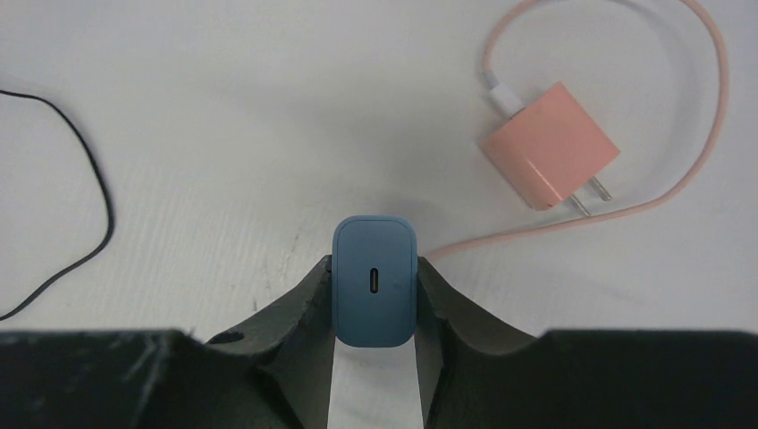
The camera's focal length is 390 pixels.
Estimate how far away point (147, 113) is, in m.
0.206
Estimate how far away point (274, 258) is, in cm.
20.0
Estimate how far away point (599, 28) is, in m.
0.194
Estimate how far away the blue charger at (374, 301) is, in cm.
12.8
